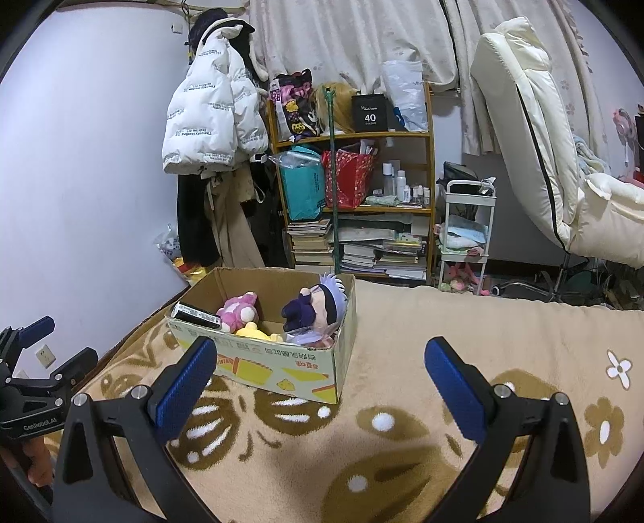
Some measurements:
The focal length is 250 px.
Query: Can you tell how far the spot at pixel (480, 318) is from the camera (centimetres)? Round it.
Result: 38cm
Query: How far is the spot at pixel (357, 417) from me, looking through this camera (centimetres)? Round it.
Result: 27cm
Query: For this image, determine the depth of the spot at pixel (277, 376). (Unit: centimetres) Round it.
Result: 28cm
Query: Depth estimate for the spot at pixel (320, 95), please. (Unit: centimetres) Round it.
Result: 91cm
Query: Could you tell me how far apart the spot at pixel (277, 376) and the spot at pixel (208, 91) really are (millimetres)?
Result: 979mm
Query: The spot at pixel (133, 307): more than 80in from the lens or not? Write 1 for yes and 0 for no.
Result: 0
